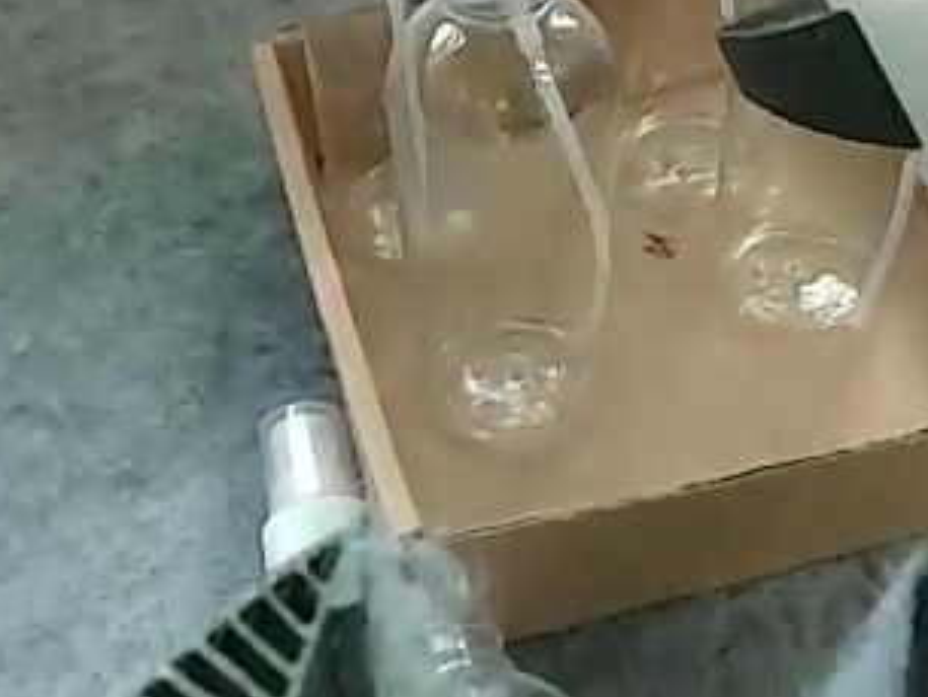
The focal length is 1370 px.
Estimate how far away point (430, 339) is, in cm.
30.1
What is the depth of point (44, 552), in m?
0.279
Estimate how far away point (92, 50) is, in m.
0.395
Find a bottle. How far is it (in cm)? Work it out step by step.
Pixel: (512, 53)
Opposite edges: (415, 78), (609, 56)
Apparent span = √((609 - 415)² + (78 - 56)²) = 195 px
True span ≈ 3.3 cm
Depth = focal length · true span / apparent span = 1370 · 3.3 / 195 = 23.2 cm
